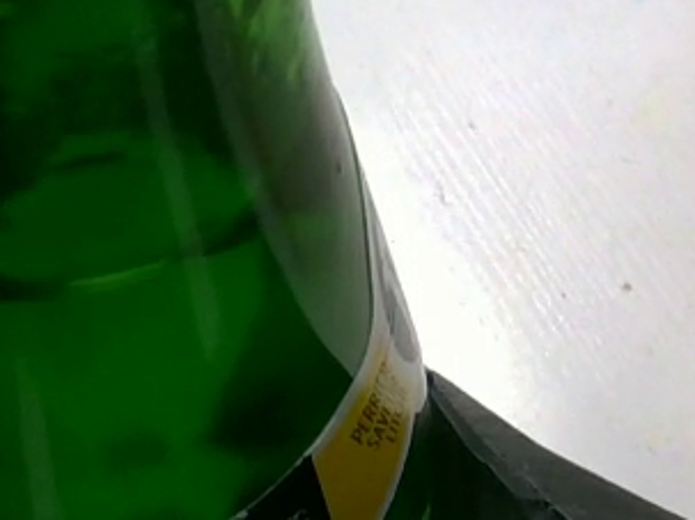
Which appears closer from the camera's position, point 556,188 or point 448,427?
point 448,427

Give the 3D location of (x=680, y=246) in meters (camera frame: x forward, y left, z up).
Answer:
(0.358, -0.123, 0.005)

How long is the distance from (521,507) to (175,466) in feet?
0.112

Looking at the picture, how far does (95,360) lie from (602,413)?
284 millimetres

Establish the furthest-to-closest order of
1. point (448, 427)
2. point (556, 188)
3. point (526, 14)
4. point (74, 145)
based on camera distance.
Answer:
1. point (526, 14)
2. point (556, 188)
3. point (448, 427)
4. point (74, 145)

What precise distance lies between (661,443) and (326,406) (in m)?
0.266

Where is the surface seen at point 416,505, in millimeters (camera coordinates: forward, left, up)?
(121, -9, -33)

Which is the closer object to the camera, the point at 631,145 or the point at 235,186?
the point at 235,186

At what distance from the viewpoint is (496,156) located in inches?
14.73

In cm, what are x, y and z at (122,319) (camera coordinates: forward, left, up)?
(7.9, 2.0, -0.5)

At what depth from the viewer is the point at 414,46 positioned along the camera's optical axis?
1.292 ft

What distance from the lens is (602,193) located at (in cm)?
36.7

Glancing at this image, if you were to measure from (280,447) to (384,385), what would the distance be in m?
0.018

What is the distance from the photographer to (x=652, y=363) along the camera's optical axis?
1.125ft

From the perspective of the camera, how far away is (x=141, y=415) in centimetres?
8.3

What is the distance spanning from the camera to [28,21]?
6.2 cm

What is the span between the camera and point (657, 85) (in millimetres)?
383

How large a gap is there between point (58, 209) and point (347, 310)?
0.118ft

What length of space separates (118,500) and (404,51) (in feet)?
1.082

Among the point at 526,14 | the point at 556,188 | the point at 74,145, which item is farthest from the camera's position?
the point at 526,14

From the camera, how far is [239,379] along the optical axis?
0.087 metres

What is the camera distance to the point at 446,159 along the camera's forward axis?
374 millimetres
